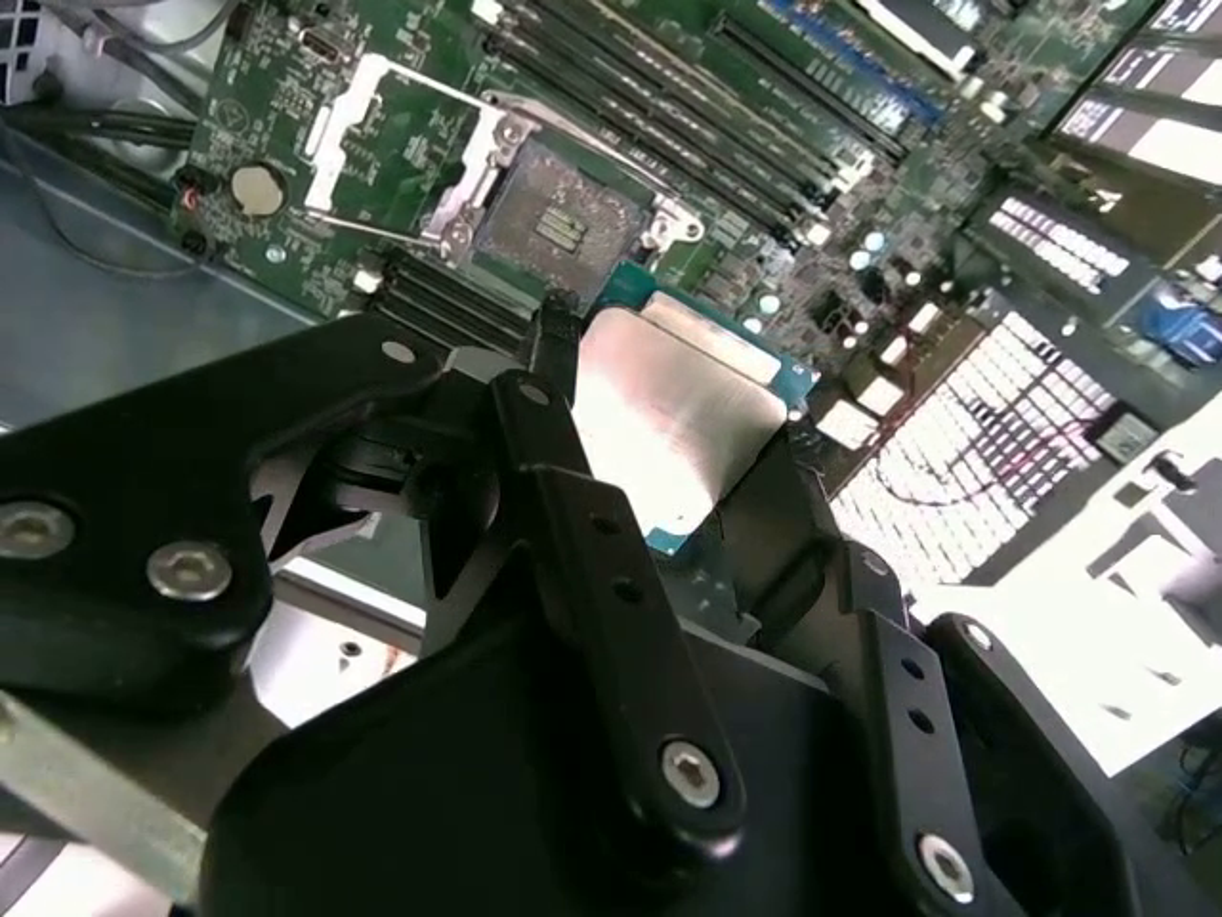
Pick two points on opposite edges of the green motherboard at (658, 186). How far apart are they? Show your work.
Physical size ≈ 32.8 cm
Opposite edges: (182, 186), (990, 186)
Size in pixels = 990 - 182 = 808 px
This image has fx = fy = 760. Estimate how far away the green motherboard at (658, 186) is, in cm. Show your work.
Distance = focal length * physical size / size in pixels = 760 * 32.8 / 808 = 30.9 cm
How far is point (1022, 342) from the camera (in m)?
0.283
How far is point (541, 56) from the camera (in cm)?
28.2
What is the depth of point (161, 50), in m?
0.296
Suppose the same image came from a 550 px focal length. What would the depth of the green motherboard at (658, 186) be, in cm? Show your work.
Distance = focal length * physical size / size in pixels = 550 * 32.8 / 808 = 22.3 cm
